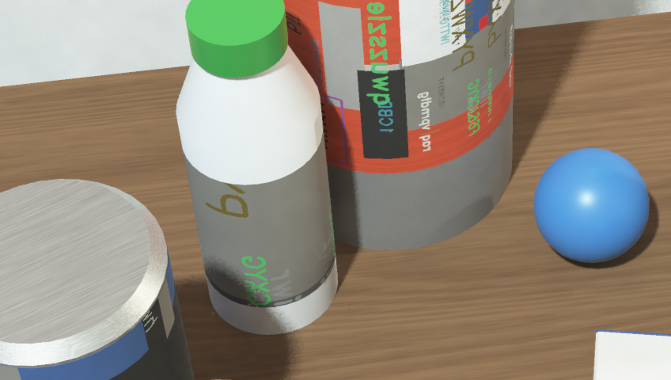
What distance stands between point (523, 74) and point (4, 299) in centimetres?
28.3

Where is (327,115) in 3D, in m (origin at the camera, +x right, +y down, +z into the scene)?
(-0.003, -0.025, 0.585)

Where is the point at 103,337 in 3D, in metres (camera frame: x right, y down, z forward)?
(-0.060, 0.038, 0.456)

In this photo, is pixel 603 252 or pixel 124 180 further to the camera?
pixel 124 180

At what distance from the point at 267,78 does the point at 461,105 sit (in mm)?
82

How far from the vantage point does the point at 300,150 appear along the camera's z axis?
0.548 m

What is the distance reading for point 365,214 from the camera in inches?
24.24

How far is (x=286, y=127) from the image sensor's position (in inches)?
21.28

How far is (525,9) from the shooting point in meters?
0.792

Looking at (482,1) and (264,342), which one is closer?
(482,1)

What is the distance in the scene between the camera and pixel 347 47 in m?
0.558

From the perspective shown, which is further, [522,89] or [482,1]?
[522,89]

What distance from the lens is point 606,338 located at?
560 mm

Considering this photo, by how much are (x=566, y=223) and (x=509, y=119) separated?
5.0cm

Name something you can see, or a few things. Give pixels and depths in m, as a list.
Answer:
- bottle [256, 168]: 0.544 m

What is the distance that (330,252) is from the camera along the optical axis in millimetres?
598

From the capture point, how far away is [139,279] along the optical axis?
0.465 m

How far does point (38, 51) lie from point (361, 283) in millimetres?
237
